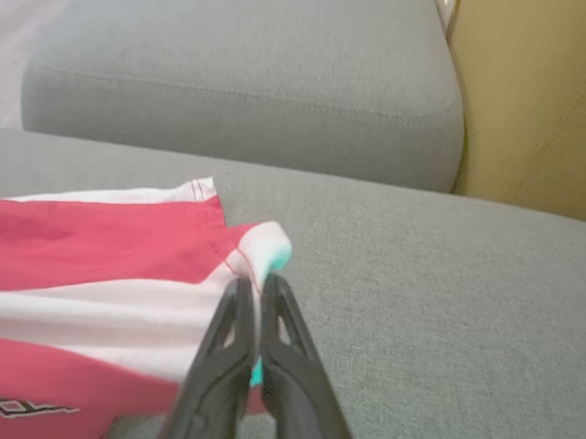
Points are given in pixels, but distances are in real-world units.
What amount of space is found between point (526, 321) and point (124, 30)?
20.52 inches

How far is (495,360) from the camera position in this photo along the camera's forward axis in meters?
0.250

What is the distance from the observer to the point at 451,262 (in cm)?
30.5

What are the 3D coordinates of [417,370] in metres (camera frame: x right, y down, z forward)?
(0.067, 0.082, 0.237)

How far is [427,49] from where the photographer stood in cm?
59.9

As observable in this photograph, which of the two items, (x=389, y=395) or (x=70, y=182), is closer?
(x=389, y=395)

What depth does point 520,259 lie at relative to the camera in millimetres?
320

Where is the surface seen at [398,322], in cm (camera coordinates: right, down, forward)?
(6.1, 6.1, 25.8)

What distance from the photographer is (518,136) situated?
0.484 m

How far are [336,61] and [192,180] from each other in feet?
0.918

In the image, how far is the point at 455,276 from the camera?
0.967 ft

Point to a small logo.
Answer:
(19, 408)

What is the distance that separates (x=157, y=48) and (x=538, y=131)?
422 millimetres

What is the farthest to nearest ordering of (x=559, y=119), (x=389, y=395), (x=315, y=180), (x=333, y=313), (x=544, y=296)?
(x=559, y=119), (x=315, y=180), (x=544, y=296), (x=333, y=313), (x=389, y=395)

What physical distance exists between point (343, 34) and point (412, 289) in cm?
40.7

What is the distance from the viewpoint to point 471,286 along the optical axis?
291 mm

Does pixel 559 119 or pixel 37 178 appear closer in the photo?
pixel 37 178

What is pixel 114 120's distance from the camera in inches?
20.15
